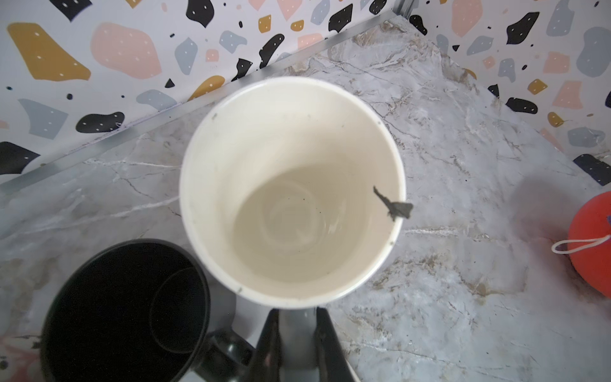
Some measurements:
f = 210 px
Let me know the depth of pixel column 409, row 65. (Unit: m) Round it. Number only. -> 0.36
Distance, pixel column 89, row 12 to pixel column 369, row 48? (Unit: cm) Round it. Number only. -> 36
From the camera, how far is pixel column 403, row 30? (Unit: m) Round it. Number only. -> 0.40
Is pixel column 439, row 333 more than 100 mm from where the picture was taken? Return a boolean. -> True
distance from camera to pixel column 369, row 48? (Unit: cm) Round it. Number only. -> 37
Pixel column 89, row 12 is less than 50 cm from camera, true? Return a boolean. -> True
